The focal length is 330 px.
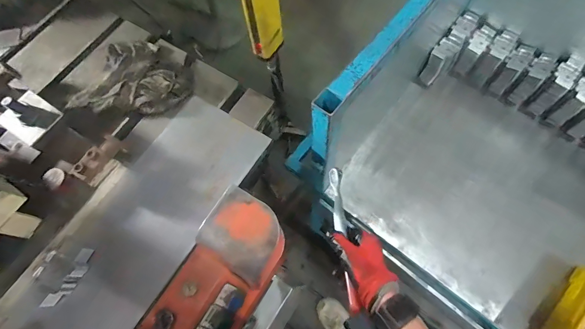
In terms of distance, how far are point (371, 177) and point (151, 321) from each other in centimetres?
60.6

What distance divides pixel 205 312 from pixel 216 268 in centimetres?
7.2

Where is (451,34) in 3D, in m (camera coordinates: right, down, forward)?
(0.426, -0.349, 0.870)

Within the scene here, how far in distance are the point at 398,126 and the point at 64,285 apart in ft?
2.725

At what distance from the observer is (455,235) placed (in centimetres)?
81.2

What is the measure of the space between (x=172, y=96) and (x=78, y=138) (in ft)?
0.638

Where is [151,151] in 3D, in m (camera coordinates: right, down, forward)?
(-0.274, -0.025, 0.633)

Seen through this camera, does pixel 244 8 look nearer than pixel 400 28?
Yes

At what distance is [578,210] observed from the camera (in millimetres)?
797

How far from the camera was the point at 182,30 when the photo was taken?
181.5cm

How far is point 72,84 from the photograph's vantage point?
0.711 metres

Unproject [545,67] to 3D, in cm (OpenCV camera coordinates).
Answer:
(64.2, -24.7, 82.5)

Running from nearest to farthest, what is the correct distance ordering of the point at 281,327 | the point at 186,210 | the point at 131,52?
the point at 186,210
the point at 131,52
the point at 281,327

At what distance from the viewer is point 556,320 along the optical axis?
0.691 metres

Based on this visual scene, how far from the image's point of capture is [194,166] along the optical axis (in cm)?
61.9

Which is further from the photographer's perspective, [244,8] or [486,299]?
[486,299]

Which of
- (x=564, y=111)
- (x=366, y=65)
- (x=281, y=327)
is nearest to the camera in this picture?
(x=366, y=65)

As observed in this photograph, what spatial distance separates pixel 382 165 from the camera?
886mm

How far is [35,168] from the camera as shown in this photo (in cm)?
59.1

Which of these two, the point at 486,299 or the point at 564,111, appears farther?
the point at 564,111

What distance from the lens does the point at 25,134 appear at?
1.908 feet

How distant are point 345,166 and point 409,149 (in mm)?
184

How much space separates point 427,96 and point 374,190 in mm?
321
